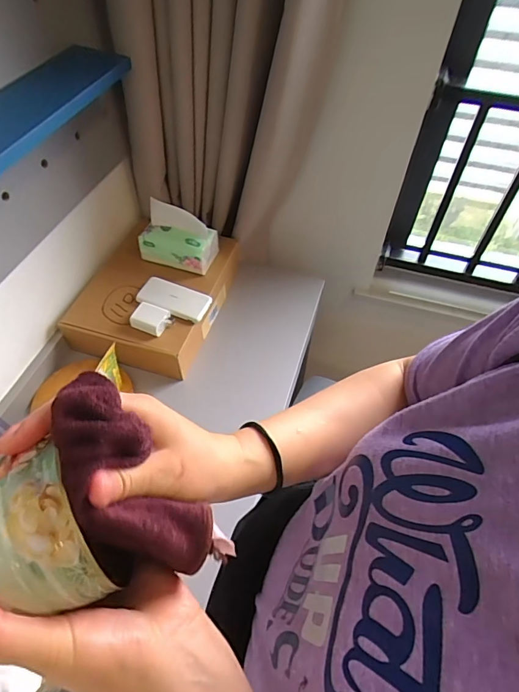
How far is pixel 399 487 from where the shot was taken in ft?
0.840

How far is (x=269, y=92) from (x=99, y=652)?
950mm

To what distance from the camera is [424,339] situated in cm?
127.1

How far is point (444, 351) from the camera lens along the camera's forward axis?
35.4 centimetres

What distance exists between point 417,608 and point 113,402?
0.618 feet

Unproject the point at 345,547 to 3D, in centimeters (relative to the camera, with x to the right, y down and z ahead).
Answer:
(5.4, 12.6, 26.9)

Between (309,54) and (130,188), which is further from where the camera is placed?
(130,188)

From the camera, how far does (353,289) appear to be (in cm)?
120.5

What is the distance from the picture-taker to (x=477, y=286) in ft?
3.695

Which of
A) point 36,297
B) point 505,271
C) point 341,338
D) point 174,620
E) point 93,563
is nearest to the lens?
point 93,563

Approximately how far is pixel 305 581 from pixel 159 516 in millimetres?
144

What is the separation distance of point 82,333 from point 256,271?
1.471 feet

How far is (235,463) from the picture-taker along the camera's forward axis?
0.987 feet

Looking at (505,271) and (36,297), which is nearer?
(36,297)

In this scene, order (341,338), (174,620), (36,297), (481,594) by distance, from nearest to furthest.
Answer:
(481,594)
(174,620)
(36,297)
(341,338)

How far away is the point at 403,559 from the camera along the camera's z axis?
0.234m

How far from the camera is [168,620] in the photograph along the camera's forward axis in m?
0.243

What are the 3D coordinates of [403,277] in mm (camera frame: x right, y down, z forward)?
(392, -187, 1176)

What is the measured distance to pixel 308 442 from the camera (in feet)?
1.144

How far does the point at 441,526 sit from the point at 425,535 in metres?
0.011

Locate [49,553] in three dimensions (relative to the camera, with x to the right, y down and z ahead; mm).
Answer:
(-101, 100, 207)

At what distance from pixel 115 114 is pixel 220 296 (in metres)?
0.415

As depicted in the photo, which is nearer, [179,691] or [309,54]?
[179,691]
